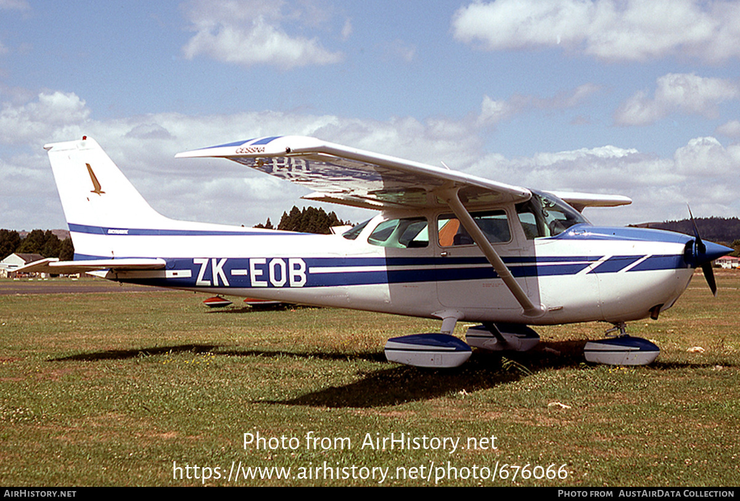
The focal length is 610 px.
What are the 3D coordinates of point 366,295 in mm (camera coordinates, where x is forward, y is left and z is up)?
(9602, 53, -699)

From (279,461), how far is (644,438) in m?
3.24

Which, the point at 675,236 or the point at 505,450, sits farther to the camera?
the point at 675,236

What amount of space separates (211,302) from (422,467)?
21.8 metres

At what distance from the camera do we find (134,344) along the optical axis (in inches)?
495

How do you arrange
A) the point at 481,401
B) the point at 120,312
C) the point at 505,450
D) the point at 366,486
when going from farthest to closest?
the point at 120,312 → the point at 481,401 → the point at 505,450 → the point at 366,486

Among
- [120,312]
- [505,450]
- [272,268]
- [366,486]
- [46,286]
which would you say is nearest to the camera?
[366,486]

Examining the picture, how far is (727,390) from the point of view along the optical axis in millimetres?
7336

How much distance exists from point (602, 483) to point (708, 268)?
5.48m

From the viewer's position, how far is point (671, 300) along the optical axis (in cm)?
845

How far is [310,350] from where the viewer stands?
11359 mm

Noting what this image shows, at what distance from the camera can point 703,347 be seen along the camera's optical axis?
36.6 feet

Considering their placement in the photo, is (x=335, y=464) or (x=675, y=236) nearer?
(x=335, y=464)

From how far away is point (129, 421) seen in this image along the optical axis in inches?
250

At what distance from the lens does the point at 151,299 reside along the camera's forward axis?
105 ft

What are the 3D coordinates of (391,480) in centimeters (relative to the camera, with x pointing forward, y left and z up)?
(456, -16, -171)

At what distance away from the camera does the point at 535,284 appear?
343 inches

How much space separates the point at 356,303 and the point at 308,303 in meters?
0.86

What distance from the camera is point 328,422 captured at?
6227 mm

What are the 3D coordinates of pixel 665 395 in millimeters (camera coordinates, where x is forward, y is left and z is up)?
(7133, -3436, -1680)

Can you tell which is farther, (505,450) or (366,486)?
(505,450)

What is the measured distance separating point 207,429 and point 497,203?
5.05m

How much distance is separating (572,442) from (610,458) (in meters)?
0.51
